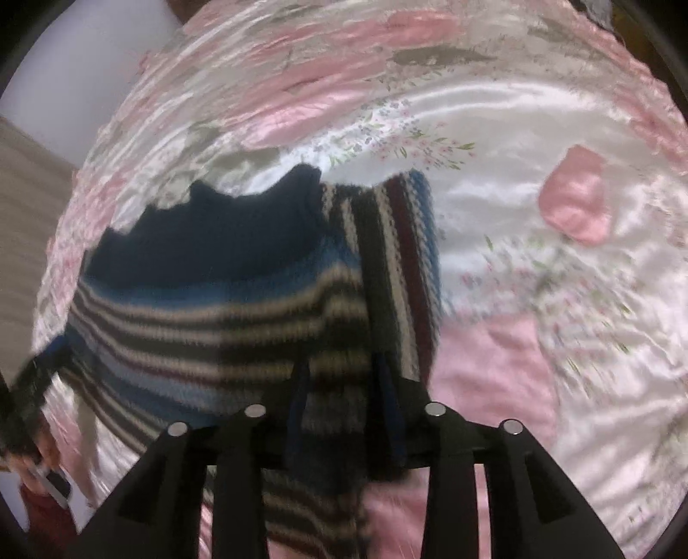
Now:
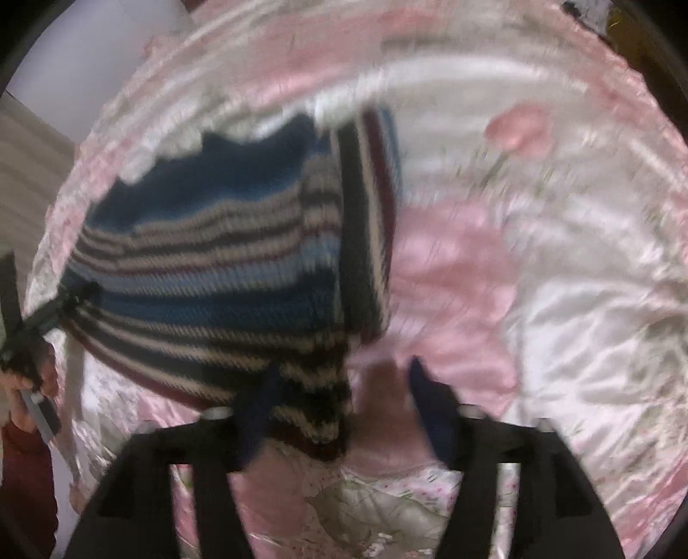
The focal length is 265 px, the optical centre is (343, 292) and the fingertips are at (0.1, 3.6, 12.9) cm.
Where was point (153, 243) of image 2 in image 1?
[149, 328]
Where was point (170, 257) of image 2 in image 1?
[167, 356]
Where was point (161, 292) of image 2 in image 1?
[161, 390]
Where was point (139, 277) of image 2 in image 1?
[139, 368]
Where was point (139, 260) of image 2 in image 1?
[137, 348]
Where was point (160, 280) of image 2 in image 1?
[159, 378]
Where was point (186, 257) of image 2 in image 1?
[184, 358]
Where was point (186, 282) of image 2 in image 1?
[186, 390]
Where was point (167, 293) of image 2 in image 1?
[170, 395]
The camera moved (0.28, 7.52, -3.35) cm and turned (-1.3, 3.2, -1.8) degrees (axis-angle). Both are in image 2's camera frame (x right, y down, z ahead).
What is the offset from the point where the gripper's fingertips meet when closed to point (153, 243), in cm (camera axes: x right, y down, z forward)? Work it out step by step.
In image 1: (149, 328)
Lens distortion: too large to triangulate
Estimated depth ≈ 22.2 cm
Right of the camera ≈ -19.9 cm
Down from the camera ≈ -5.2 cm
From the fingertips = (right, down, depth) − fingertips = (-19.9, -5.2, 22.2) − (0.1, 3.6, 12.9) = (-20.0, -8.8, 9.3) cm
Is that point where the fingertips would close? no
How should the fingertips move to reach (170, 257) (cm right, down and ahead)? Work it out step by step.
In image 1: (167, 356)
Lens distortion: too large to triangulate
Estimated depth ≈ 20.8 cm
Right of the camera ≈ -16.2 cm
Down from the camera ≈ -3.3 cm
From the fingertips = (right, down, depth) − fingertips = (-16.2, -3.3, 20.8) − (0.1, 3.6, 12.9) = (-16.3, -6.9, 7.9) cm
Is that point where the fingertips would close? no
